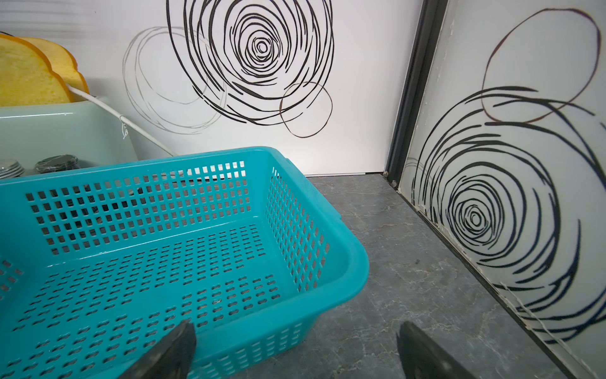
Q1. How far is it from the fingertips to the basket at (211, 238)?
A1. Approx. 25.1 cm

